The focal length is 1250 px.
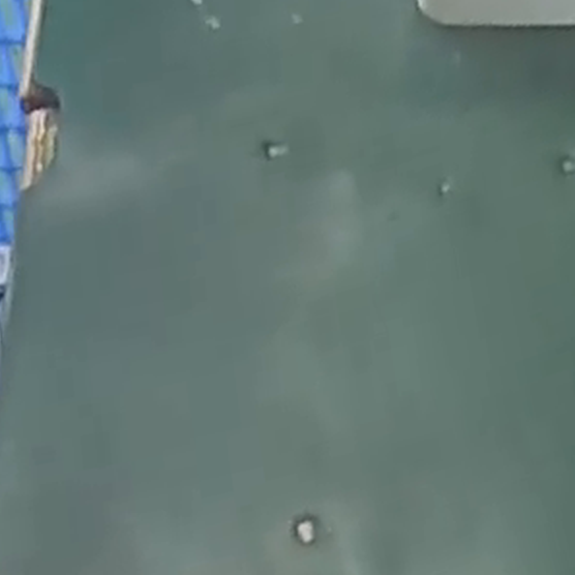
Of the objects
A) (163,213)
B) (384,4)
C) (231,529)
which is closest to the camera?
(231,529)

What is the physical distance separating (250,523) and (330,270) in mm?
85

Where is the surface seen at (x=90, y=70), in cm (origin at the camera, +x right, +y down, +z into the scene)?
(-6.8, -7.5, 43.5)

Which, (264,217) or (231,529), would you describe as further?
(264,217)

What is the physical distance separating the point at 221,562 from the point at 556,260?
0.485 ft

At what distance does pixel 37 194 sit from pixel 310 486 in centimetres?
13.0

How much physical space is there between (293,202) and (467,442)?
0.323 feet

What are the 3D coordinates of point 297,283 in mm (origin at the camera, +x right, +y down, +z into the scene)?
(3, -1, 400)

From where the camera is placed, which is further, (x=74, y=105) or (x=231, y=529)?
(x=74, y=105)

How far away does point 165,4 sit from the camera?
44.9 centimetres

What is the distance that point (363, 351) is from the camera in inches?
15.43

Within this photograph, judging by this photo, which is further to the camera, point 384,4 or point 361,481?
point 384,4

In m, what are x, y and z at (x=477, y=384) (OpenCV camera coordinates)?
(0.060, 0.030, 0.392)

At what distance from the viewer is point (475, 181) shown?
16.80 inches

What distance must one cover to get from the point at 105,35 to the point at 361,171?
4.03 inches

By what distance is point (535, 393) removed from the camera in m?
0.394

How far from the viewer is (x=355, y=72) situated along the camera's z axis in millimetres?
446

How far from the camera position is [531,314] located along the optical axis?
0.404 meters

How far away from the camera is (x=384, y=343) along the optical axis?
39.5 centimetres

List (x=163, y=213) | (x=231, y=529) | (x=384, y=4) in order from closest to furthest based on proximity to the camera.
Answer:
(x=231, y=529), (x=163, y=213), (x=384, y=4)

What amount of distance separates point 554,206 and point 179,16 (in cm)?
15.0

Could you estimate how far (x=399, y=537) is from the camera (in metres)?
0.367

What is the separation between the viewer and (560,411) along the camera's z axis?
1.285ft
